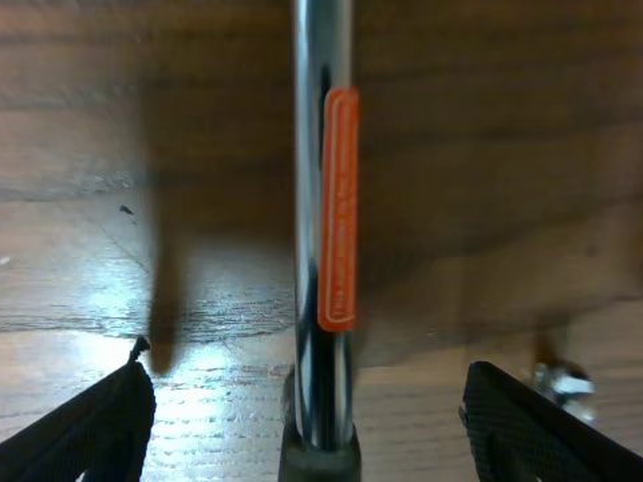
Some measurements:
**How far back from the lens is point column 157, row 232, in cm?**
9.0 cm

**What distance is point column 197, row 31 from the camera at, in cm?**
7.8 cm

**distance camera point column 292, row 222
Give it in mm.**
92 mm

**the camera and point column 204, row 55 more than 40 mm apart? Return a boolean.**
True

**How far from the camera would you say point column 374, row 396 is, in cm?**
10.9 cm

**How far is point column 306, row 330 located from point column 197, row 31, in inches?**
2.2 in

